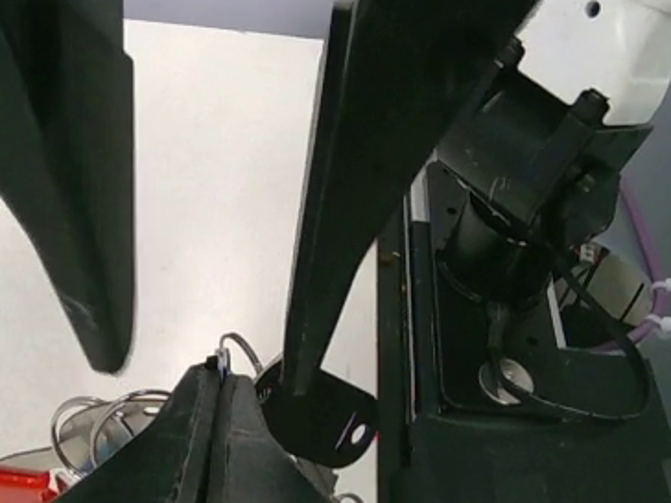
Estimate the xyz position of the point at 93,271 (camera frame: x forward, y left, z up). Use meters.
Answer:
(0.117, 0.040, -0.003)

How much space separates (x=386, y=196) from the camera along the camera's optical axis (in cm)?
10.4

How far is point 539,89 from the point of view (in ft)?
1.110

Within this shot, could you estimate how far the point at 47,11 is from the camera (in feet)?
0.299

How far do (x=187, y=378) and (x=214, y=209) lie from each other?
1.153 feet

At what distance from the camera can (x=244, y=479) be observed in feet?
0.283

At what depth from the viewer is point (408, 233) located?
0.487 m

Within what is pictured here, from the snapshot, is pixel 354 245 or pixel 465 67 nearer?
pixel 465 67

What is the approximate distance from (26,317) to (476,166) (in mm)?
258

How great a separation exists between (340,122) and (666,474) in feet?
1.224

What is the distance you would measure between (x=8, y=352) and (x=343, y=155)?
34.2 centimetres

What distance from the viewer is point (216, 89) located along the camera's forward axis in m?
0.563

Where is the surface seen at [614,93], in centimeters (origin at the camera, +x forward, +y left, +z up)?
(32.7, -11.7, 6.6)

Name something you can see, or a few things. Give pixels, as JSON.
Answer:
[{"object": "black-headed key", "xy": [334, 417]}]

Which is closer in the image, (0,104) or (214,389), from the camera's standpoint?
(0,104)

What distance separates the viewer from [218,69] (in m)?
0.581

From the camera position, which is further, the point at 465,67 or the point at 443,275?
the point at 443,275

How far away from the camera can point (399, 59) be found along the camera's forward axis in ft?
0.284
